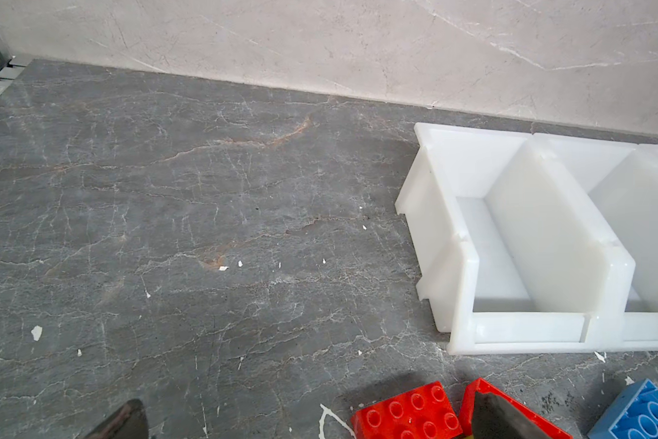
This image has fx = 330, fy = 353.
[request] Viewed from the camera, which direction does the blue two-by-four studded plastic brick at [638, 433] move if it trades places with the red two-by-four brick at [399, 427]: left or right?
[reply] left
[request] If this photo were rotated a full 360 degrees, would the blue two-by-four studded plastic brick at [638, 433] end up to the left or right of the red two-by-four brick at [399, 427]?
[reply] right
